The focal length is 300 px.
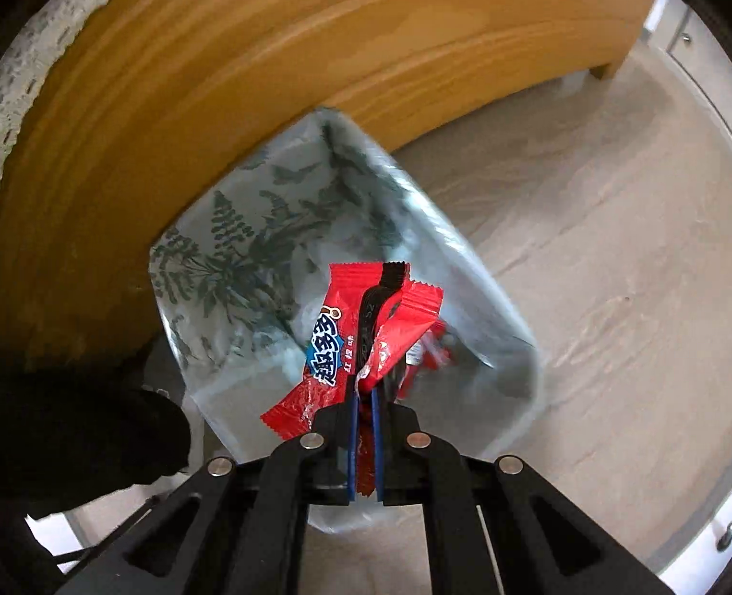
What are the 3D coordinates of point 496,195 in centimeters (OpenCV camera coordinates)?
(18.3, -14.5, 37.1)

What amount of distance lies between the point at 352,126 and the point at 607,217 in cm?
39.9

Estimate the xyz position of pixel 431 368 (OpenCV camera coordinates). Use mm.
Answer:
(73, 78, 317)

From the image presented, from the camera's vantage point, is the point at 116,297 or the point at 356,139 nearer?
the point at 356,139

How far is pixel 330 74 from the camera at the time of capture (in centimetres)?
18.4

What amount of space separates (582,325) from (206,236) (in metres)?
0.462

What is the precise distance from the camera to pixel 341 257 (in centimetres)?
35.8

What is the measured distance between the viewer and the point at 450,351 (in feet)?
1.012

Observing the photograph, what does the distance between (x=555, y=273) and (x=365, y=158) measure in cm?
29.7

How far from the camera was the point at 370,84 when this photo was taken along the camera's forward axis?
0.214 m

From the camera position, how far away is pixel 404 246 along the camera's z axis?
27.1 centimetres

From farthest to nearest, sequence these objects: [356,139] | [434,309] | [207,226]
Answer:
[207,226] > [356,139] > [434,309]

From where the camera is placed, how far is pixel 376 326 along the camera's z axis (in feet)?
0.452

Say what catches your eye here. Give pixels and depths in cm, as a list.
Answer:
- lined bin (252, 259): 33.2 cm

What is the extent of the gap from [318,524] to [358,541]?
0.945ft

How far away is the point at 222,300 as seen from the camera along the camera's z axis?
0.932ft

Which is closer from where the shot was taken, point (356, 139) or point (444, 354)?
point (356, 139)

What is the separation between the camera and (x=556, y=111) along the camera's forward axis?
0.362 metres
